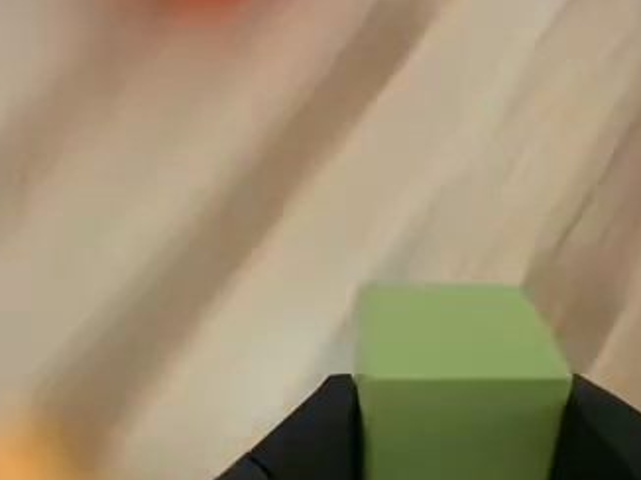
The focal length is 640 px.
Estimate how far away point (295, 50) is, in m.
0.275
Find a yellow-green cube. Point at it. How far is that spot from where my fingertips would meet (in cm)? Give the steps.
Where the fingertips would meet: at (443, 405), depth ~ 11.0 cm
Yellow-green cube: at (459, 406), depth ~ 8.7 cm
Forward = object depth - fingertip depth = 8.7 - 11.0 = -2.3 cm
Right of the fingertips ~ 0.0 cm
Down from the fingertips ~ -0.4 cm
Straight-line distance = sqrt(forward**2 + right**2 + down**2) = sqrt((-2.3)**2 + 0.0**2 + (-0.4)**2) = 2.3 cm
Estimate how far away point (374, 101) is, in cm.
26.8
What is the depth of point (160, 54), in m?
0.274
